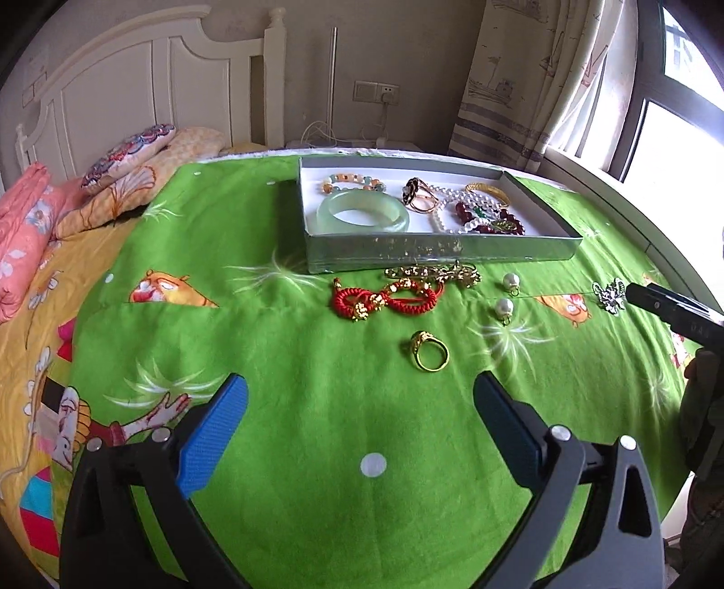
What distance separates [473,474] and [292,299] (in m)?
0.147

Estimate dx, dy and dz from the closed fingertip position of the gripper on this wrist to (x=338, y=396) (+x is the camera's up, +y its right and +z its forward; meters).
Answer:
(-0.015, -0.011, 0.005)

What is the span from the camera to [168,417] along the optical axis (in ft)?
0.361

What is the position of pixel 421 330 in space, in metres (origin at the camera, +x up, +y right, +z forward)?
(-0.019, 0.038, 0.169)

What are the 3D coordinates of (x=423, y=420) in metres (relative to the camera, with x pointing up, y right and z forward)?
(-0.062, 0.032, 0.129)

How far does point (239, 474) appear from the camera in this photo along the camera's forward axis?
0.331 feet

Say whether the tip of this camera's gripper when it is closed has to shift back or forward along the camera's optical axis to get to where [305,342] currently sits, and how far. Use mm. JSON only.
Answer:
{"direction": "forward", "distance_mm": 24}

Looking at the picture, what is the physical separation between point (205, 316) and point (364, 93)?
1.059m

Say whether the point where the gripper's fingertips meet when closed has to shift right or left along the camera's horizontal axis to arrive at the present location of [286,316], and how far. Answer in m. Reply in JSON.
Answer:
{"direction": "left", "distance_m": 0.045}

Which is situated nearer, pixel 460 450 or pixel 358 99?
pixel 460 450

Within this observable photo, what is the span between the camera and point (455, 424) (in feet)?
0.420

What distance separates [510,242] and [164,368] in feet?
0.886

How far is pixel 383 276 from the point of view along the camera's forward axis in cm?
19.9

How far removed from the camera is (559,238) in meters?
0.220

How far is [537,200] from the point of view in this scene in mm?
292

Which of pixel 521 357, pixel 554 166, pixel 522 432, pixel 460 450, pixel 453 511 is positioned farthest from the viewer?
pixel 554 166

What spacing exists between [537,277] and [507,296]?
5.7 cm

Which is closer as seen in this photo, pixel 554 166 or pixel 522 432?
pixel 522 432

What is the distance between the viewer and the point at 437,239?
0.194 meters

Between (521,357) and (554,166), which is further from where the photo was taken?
(554,166)

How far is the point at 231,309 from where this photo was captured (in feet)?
0.540

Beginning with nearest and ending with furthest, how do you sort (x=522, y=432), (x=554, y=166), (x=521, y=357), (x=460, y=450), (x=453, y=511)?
(x=522, y=432) < (x=453, y=511) < (x=460, y=450) < (x=521, y=357) < (x=554, y=166)

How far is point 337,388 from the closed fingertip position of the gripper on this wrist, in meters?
0.018

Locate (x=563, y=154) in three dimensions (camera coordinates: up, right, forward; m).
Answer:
(0.386, 0.544, 0.527)

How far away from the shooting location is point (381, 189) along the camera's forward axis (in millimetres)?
273

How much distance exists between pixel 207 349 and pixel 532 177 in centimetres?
62.3

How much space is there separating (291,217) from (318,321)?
0.122m
